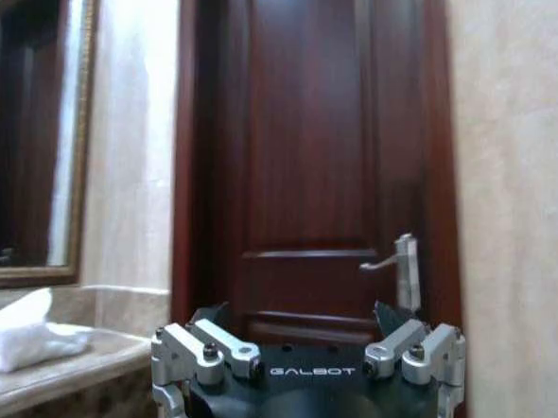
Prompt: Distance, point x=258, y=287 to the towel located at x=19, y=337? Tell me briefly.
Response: ~22.5 in

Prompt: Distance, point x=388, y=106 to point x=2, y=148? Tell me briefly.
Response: ~76.9 in

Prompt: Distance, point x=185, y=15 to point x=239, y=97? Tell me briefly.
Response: ~10.6 in

